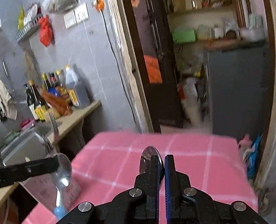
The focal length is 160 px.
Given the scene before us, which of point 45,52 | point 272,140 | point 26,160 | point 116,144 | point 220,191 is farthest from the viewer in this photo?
point 45,52

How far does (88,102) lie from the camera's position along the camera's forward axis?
0.890 metres

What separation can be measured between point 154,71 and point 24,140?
4.574 feet

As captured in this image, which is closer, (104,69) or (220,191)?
(220,191)

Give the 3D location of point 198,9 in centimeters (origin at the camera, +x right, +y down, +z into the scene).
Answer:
(63.9, -117.4, 147.9)

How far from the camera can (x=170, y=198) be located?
0.076 metres

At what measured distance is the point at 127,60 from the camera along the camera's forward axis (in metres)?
0.753

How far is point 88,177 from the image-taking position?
400 millimetres

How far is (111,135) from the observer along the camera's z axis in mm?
548

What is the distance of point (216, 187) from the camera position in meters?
0.258

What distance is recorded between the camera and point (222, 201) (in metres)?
0.228

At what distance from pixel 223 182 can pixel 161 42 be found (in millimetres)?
1379

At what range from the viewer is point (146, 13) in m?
1.312

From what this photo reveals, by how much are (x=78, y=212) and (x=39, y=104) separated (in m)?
0.987

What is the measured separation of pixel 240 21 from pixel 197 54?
0.667 m

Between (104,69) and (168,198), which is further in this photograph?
(104,69)

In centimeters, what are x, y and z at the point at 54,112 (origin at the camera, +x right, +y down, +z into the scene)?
(-48.0, -0.3, 84.4)
